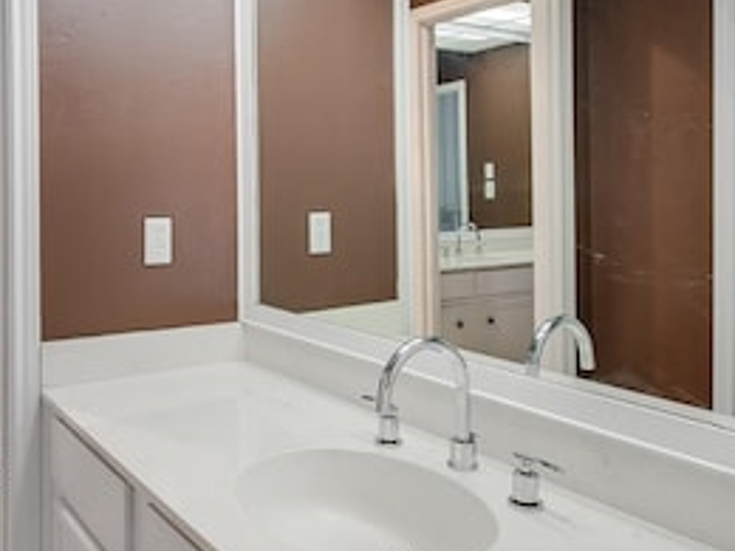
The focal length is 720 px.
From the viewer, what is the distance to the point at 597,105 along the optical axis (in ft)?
4.06

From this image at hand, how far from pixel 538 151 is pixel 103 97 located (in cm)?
106

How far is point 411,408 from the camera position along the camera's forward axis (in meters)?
1.50

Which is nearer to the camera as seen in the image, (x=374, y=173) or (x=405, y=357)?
(x=405, y=357)

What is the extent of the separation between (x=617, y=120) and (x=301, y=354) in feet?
3.03

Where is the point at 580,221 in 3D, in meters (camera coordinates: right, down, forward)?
(0.35, -0.10, 1.28)

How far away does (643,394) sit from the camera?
119 centimetres

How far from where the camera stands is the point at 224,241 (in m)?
1.96

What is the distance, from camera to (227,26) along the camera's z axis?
1.91 m

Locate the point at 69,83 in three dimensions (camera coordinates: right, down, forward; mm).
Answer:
(-744, -478, 1650)

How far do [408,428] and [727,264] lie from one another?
2.13ft

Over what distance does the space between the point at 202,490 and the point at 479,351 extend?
60 cm

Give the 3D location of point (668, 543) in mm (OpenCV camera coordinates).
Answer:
(382, 344, 1073)

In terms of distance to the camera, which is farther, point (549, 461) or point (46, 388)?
point (46, 388)

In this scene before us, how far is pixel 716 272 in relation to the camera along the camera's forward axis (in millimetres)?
1145

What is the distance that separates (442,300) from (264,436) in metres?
0.47

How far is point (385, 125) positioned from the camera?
1.75 m

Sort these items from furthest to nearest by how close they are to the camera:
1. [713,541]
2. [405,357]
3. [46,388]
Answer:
[46,388], [405,357], [713,541]

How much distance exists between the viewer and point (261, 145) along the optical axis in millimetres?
1962

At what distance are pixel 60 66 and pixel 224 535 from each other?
1.20 m

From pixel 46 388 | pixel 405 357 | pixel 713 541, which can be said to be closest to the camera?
pixel 713 541

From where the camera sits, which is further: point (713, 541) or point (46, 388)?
point (46, 388)

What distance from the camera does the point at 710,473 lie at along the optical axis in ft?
3.47
